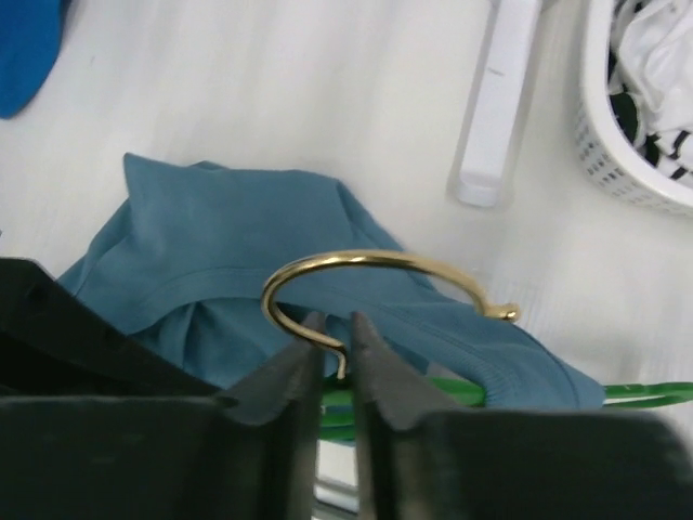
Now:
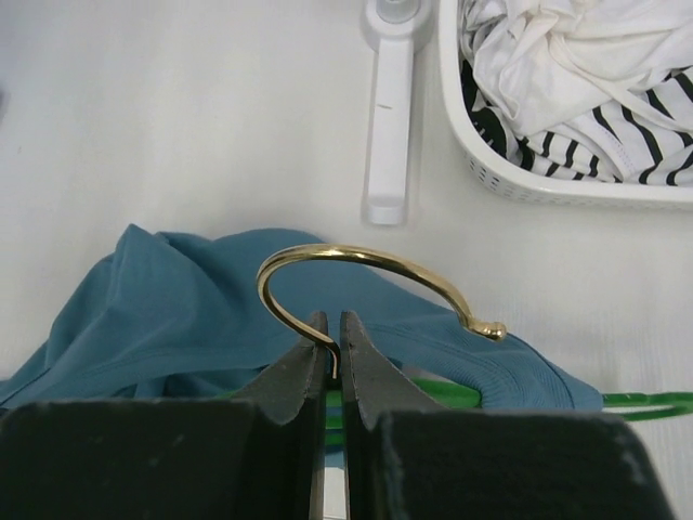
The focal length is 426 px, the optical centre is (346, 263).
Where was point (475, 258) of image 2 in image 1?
[564, 256]
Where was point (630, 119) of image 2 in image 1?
out of view
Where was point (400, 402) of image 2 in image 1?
on the gripper
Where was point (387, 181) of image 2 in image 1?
[484, 157]
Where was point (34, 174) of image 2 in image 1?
[106, 89]
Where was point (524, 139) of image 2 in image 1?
[654, 135]
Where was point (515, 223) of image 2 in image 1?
[616, 226]
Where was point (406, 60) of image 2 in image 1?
[530, 20]
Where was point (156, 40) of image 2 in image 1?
out of view
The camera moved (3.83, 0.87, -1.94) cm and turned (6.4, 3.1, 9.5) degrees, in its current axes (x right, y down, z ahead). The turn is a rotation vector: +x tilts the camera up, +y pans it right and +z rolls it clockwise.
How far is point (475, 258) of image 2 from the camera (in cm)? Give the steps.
Same point in image 1: (564, 256)
Lens distortion: small
With the camera's turn undone = (564, 256) rotated by (-6.4, -3.1, -9.5) degrees = (536, 270)
Parallax in x = 536 - 475 = 61 px
Pixels from centre = 536 - 346 = 190 px
Depth = (focal length × move right - pixels from centre × move ahead) / parallax = (426 × 3.83 - 190 × (-1.94)) / 61 = (1631.58 - (-368.6)) / 61 = 2000.18 / 61 = 32.8 cm
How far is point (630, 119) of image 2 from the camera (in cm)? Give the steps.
Same point in image 1: out of view, so can't triangulate
Depth by eye ≈ 29.6 cm
